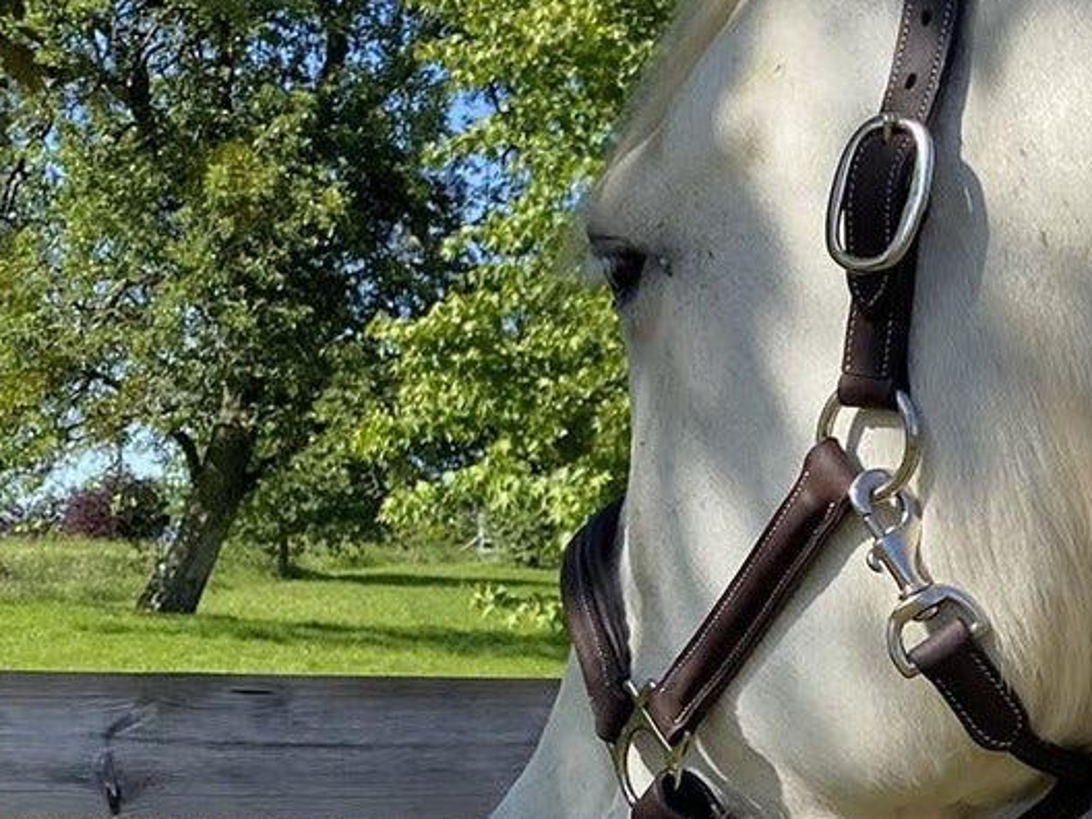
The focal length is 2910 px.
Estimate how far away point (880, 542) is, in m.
1.095
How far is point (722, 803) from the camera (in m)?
1.202
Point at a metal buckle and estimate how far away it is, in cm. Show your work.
Position in the image: (911, 195)
Edge pixels: (857, 274), (906, 118)
Size in the image = √((906 − 857)² + (274 − 118)²) = 164 px
Physical size ≈ 6.0 cm
Depth = focal length × physical size / size in the image = 2910 × 6.0 / 164 = 106.5 cm
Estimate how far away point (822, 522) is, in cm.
110.8
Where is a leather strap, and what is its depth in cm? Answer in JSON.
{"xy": [933, 44], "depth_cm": 108.7}
